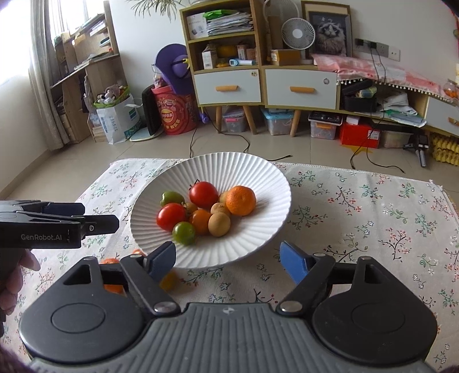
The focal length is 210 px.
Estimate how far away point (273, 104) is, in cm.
103.5
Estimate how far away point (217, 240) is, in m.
0.247
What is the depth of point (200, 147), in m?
1.193
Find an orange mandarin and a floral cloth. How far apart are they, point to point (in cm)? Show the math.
Orange mandarin: at (240, 200), depth ~ 25.5 cm
Floral cloth: at (373, 207), depth ~ 26.8 cm
Gap across the image ~ 20.5 cm
Depth gap = 26.8 - 25.5 = 1.3 cm
Distance = sqrt(gap across the image**2 + depth gap**2) = sqrt(20.5**2 + 1.3**2) = 20.5 cm
